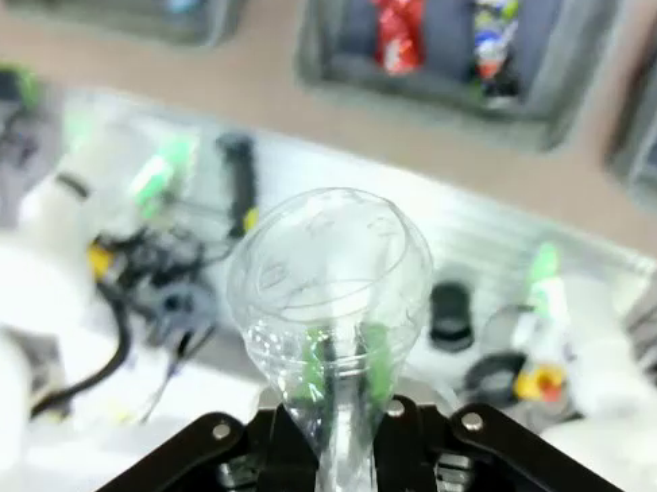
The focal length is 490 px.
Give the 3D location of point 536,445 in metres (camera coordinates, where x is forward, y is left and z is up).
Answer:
(0.092, -0.043, -0.042)

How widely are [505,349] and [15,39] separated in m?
0.988

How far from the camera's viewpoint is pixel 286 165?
766 mm

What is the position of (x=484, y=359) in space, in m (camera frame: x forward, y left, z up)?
(0.945, -0.314, -0.228)

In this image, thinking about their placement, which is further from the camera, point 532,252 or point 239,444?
point 532,252

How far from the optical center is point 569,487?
0.260ft

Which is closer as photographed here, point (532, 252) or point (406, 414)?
point (406, 414)

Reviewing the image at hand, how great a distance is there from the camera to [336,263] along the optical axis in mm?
115

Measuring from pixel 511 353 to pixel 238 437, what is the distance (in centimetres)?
92.0

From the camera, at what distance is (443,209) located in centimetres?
76.6

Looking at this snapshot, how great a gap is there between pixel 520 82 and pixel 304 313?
46.7 centimetres

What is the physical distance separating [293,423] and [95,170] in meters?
0.652

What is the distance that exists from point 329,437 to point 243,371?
94.6cm

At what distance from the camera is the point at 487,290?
843 millimetres

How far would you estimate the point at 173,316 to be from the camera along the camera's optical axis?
960 millimetres

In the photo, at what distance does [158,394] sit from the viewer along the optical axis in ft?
3.204

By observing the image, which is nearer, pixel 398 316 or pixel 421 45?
pixel 398 316

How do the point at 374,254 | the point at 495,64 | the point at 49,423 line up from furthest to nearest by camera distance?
the point at 49,423 > the point at 495,64 > the point at 374,254

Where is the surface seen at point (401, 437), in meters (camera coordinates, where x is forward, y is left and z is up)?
(0.098, -0.015, -0.040)

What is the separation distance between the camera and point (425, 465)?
0.296ft

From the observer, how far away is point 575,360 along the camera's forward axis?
0.660 m

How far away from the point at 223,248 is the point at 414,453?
786 millimetres

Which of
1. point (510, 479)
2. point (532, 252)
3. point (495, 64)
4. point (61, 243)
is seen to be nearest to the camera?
point (510, 479)
